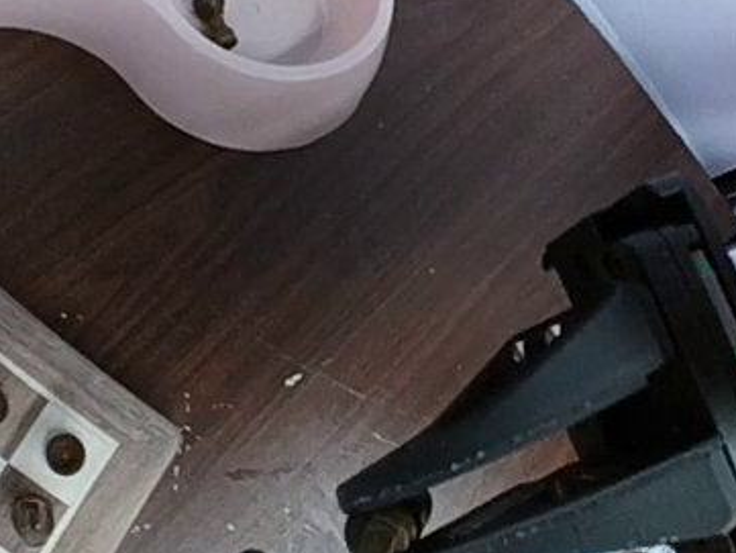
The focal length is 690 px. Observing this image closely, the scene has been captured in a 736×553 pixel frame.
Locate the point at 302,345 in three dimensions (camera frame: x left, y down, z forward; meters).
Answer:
(0.032, 0.034, 0.336)

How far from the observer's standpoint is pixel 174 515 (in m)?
0.289

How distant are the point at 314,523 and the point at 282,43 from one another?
0.249 metres

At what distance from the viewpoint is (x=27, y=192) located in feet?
0.964

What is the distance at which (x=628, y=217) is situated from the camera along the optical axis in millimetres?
159

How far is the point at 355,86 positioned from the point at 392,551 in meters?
0.259

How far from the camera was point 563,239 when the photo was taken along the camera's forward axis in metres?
0.187

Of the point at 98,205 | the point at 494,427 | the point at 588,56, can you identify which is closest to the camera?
the point at 494,427

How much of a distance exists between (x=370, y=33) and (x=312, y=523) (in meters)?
0.243

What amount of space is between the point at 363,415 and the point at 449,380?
54 millimetres

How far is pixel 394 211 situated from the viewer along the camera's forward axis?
37.6 cm

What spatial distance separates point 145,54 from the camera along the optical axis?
30.6 cm

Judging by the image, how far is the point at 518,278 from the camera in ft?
1.319

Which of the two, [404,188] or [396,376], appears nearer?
[396,376]

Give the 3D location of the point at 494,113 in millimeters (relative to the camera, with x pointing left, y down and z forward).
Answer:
(-81, -105, 427)

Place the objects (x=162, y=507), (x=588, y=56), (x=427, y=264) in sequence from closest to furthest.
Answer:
(x=162, y=507) < (x=427, y=264) < (x=588, y=56)

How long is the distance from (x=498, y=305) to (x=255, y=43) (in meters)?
0.200

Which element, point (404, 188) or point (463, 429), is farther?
point (404, 188)

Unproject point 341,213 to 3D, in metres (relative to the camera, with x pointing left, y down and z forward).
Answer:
(0.014, -0.033, 0.362)

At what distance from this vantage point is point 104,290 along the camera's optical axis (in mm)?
301

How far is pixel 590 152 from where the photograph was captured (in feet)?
1.494

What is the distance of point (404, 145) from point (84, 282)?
194 mm

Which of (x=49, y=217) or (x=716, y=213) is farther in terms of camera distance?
(x=716, y=213)
